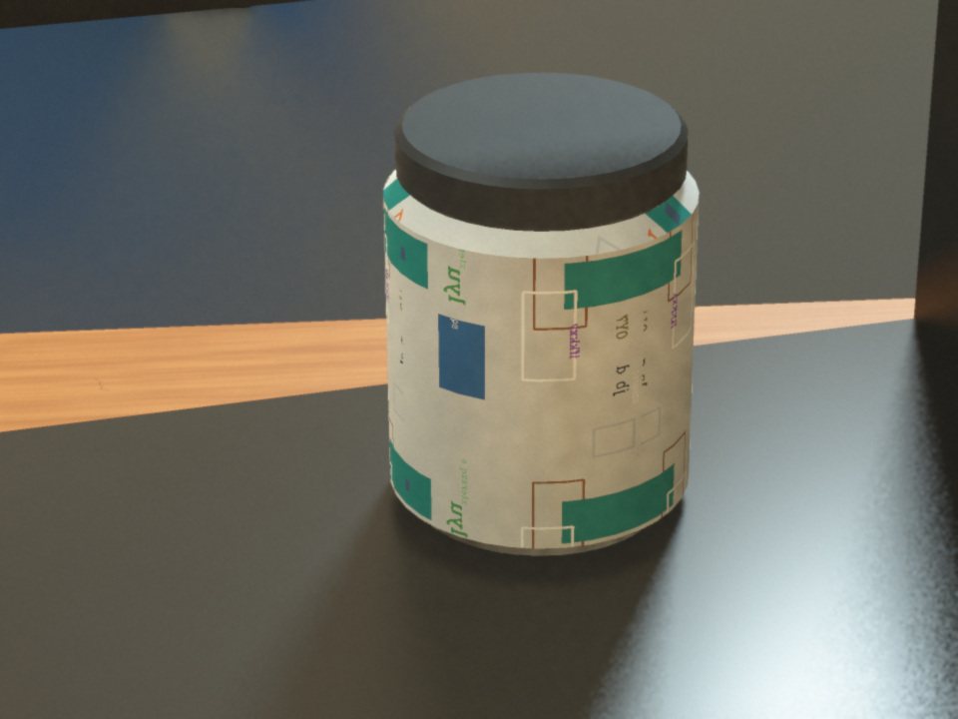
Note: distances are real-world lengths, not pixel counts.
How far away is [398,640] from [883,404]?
19.5 centimetres

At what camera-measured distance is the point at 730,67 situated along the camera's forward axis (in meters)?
3.201

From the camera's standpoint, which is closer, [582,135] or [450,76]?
[582,135]

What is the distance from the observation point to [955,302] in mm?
834

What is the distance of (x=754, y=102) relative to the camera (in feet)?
10.172

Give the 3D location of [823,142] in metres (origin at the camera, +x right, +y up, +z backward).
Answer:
(0.388, 0.244, -2.993)

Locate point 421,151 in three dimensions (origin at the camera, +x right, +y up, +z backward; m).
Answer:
(-0.015, 0.055, -0.703)

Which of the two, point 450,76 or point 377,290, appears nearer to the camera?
point 377,290

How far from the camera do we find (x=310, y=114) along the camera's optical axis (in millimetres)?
3075

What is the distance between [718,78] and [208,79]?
1.999 feet

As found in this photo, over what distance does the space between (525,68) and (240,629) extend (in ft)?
8.310

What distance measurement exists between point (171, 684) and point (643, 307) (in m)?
0.158

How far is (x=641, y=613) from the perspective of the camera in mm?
713

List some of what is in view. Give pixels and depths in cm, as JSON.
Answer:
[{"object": "jar", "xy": [540, 311], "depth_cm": 69.7}]

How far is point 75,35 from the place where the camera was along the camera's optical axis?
10.858ft

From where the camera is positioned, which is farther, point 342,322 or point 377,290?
point 377,290

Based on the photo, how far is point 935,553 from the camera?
2.424ft

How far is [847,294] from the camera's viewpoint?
8.684 feet
